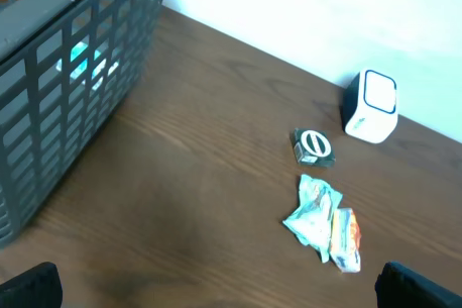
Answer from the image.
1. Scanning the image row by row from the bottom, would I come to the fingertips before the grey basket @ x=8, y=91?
Yes.
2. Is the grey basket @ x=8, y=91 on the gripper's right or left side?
From what I can see, left.
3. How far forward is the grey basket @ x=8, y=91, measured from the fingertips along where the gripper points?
The grey basket @ x=8, y=91: 10.8 centimetres.
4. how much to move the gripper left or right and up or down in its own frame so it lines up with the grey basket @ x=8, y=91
Move the gripper 11.4 centimetres to the left and 3.1 centimetres up.
